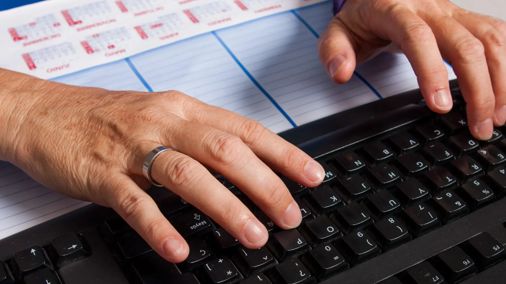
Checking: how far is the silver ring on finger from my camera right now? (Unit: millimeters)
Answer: 375
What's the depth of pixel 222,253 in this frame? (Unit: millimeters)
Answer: 353
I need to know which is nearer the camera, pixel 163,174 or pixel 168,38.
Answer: pixel 163,174
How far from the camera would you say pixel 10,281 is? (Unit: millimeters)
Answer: 334
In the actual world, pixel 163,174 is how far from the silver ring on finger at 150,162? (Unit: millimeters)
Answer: 10
